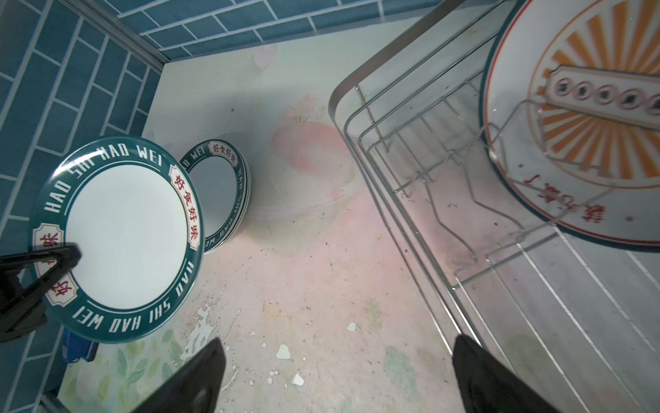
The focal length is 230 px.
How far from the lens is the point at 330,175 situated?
0.334 m

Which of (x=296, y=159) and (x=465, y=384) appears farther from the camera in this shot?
(x=296, y=159)

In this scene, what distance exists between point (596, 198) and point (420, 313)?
171 mm

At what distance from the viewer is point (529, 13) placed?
6.57 inches

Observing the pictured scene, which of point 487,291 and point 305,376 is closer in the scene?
point 487,291

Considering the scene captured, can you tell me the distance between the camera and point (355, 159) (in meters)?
0.319

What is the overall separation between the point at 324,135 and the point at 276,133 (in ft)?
0.294

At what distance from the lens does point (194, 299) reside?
38.2 cm

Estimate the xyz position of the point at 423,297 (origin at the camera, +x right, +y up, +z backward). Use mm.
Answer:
(103, -94, -253)

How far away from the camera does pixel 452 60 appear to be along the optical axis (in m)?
0.302

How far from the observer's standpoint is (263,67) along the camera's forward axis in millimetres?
440

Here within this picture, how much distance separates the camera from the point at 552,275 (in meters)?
0.214

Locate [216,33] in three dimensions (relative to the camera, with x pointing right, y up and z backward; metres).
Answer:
(-0.237, 0.335, -0.505)

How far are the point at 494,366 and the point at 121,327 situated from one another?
292 mm

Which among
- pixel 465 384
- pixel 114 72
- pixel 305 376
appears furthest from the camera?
pixel 114 72

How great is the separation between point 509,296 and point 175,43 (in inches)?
30.06

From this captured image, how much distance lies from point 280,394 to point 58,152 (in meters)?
0.608

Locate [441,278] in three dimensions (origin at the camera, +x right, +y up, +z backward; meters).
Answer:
(0.122, -0.074, -0.250)

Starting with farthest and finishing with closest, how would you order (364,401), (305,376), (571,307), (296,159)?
(296,159), (305,376), (364,401), (571,307)

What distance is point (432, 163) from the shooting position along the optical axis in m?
0.282

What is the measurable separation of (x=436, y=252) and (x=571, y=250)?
0.116m

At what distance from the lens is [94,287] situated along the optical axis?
8.88 inches

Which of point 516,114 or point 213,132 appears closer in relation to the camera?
point 516,114
